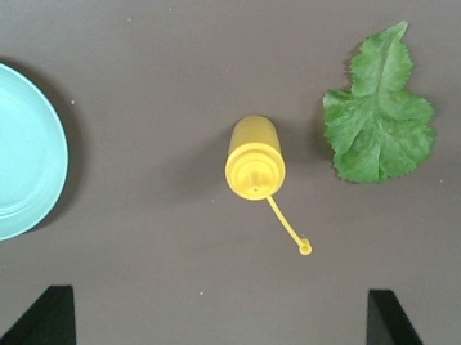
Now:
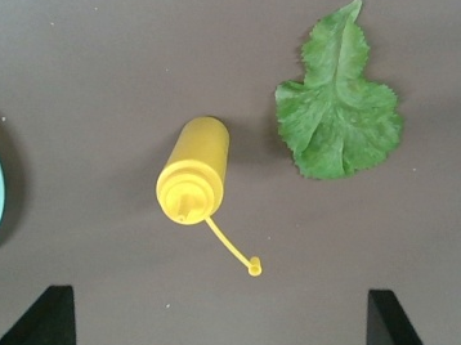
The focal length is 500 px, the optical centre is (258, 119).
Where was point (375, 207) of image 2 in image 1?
[403, 214]
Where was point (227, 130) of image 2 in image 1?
[276, 130]
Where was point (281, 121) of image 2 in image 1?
[327, 124]
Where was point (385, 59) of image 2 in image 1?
[423, 78]
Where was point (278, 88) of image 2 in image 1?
[326, 95]
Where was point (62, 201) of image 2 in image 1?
[115, 184]
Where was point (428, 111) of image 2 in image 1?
[458, 128]
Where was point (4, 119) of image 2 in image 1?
[73, 102]
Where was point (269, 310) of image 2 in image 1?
[296, 306]
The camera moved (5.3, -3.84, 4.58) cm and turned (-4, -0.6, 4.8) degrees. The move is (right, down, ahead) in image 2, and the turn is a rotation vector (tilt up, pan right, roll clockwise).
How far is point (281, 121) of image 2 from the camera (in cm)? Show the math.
In image 1: (327, 124)
Lens distortion: small
With the camera's turn undone = (327, 124) rotated by (4, 0.6, -4.8) degrees = (331, 83)
Shift in x = 331 - 281 = 50 px
Pixels from centre = 331 - 258 = 73 px
Depth = (focal length * move right - pixels from centre * move ahead) / shift = (500 * 5.3 - 73 * 4.58) / 50 = (2650 - 334.34) / 50 = 2315.66 / 50 = 46.3 cm
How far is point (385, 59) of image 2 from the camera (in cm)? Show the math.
In image 1: (423, 78)
Lens distortion: small
With the camera's turn undone = (423, 78) rotated by (4, 0.6, -4.8) degrees = (425, 28)
Shift in x = 425 - 385 = 40 px
Pixels from centre = 425 - 258 = 167 px
Depth = (focal length * move right - pixels from centre * move ahead) / shift = (500 * 5.3 - 167 * 4.58) / 40 = (2650 - 764.86) / 40 = 1885.14 / 40 = 47.1 cm
